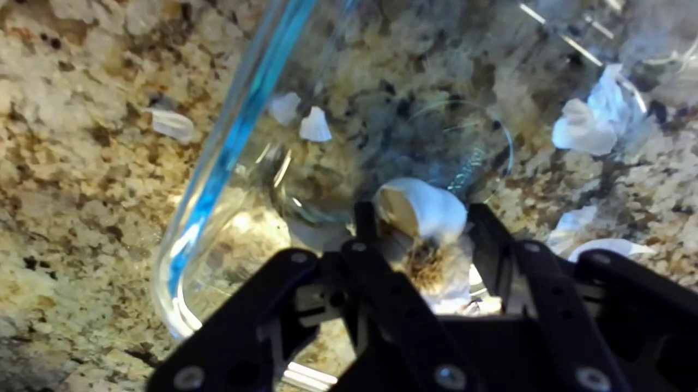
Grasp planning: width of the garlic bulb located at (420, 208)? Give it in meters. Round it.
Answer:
0.02 meters.
